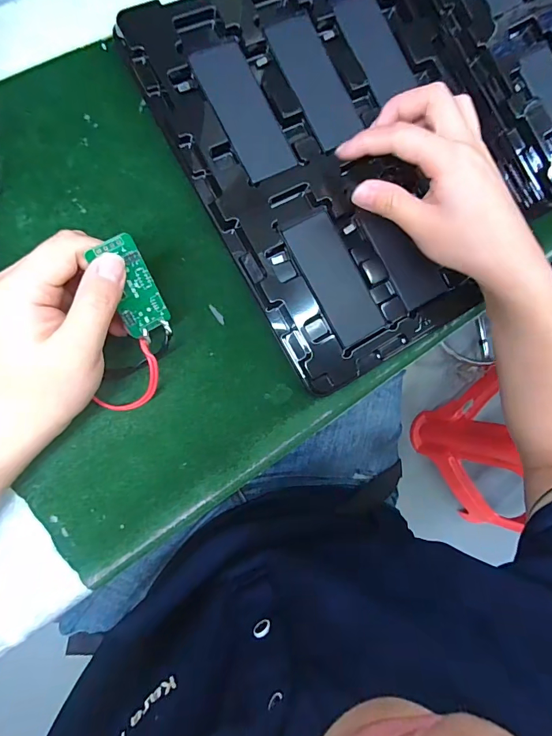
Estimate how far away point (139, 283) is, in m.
0.214
